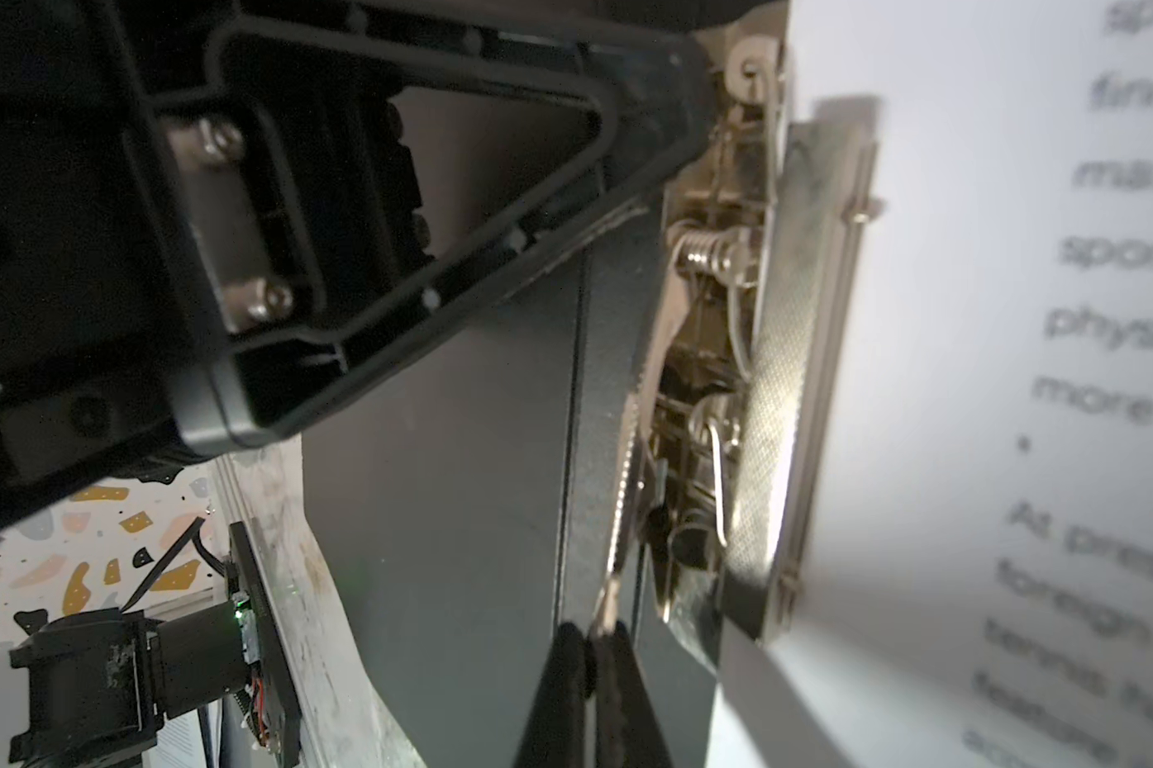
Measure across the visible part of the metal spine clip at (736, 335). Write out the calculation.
Real size ≈ 2.6 cm
Edges: (653, 320), (835, 354)
Size in the image = √((835 - 653)² + (354 - 320)²) = 185 px
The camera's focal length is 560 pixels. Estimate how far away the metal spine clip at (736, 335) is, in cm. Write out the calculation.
Distance = focal length × real size / size in the image = 560 × 2.6 / 185 = 7.9 cm
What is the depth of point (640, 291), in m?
0.097
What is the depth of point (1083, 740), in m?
0.057
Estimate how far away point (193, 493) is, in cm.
67.3
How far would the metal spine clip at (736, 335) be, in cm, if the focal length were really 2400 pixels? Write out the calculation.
Distance = focal length × real size / size in the image = 2400 × 2.6 / 185 = 33.7 cm
